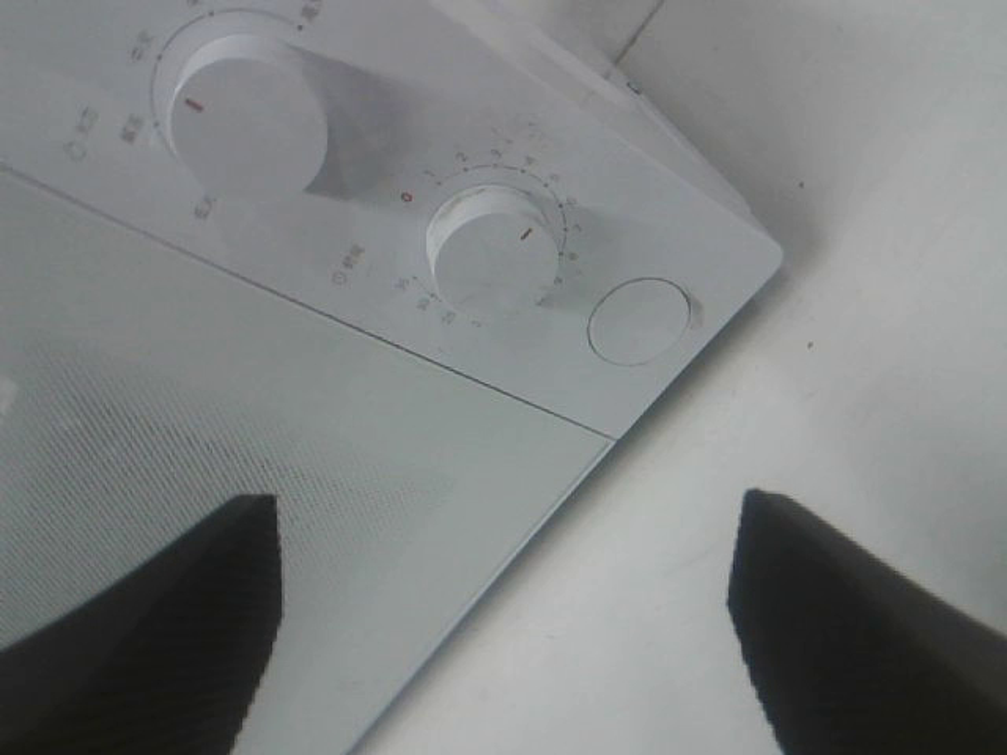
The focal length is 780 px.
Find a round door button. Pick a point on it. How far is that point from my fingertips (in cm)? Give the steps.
Where the fingertips would meet: at (505, 551), depth ≈ 12.0 cm
Round door button: at (638, 323), depth ≈ 26.3 cm
Ahead = object depth − fingertip depth = 26.3 − 12.0 = 14.3 cm
Right of the fingertips ≈ 4.5 cm
Down from the fingertips ≈ -3.9 cm
Total distance = √(ahead² + right² + down²) = √(14.3² + 4.5² + (-3.9)²) = 15.5 cm
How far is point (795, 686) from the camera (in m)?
0.10
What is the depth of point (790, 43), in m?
0.34
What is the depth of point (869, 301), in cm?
24.9
